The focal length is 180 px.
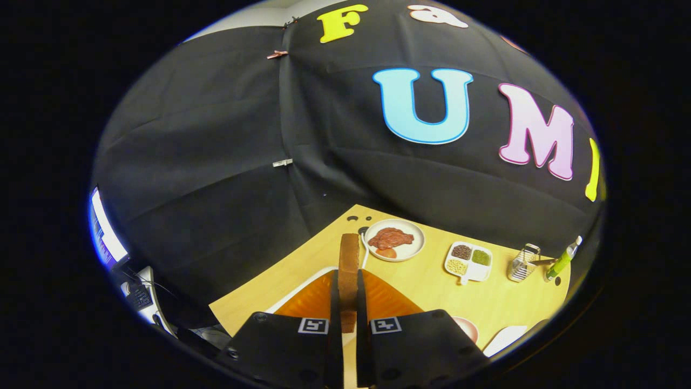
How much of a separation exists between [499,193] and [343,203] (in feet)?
2.465

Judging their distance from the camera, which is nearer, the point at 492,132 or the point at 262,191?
the point at 492,132

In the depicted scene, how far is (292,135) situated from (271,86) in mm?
331

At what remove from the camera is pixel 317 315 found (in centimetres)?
7.6

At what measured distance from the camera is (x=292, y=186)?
0.911 m

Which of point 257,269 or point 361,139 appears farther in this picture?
point 257,269

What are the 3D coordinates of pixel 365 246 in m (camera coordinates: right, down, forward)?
(0.049, 0.166, 0.559)

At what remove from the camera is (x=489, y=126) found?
372 millimetres

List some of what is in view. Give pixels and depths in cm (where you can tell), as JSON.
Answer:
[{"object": "green bottle", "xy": [562, 259]}, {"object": "white plate", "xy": [407, 252], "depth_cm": 53.5}, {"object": "small metal grater", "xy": [524, 263]}, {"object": "wooden bench", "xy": [432, 286], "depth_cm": 40.4}, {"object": "orange ribbed tray", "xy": [386, 300]}]

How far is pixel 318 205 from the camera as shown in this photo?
102.1 cm

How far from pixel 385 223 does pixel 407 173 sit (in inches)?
9.25

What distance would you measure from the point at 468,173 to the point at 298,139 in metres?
0.782

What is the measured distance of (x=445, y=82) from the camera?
14.76 inches

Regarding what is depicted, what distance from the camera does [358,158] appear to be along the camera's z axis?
745 millimetres

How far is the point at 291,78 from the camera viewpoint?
25.20 inches

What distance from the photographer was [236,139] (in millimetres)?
601

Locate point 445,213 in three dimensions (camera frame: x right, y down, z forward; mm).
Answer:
(373, 52, 630)

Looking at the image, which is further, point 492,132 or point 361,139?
point 361,139
